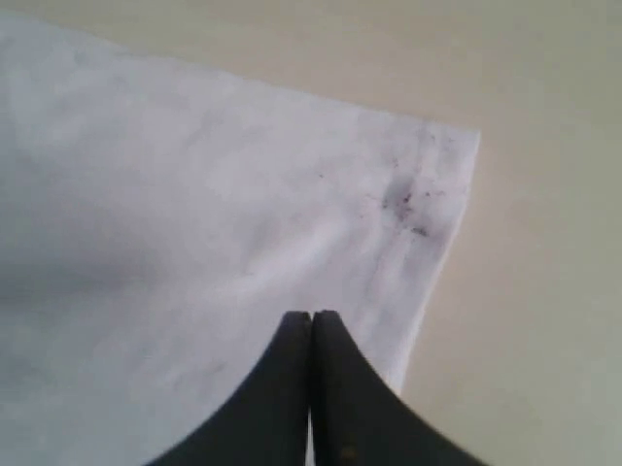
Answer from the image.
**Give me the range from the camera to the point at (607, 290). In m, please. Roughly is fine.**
0.17 metres

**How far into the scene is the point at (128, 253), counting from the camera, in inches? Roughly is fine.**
7 inches

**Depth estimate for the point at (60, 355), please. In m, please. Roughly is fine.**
0.17 metres

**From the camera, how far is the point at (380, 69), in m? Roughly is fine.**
0.19 metres

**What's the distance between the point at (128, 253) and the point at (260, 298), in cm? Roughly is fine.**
5 centimetres

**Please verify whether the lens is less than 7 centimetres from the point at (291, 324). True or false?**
false

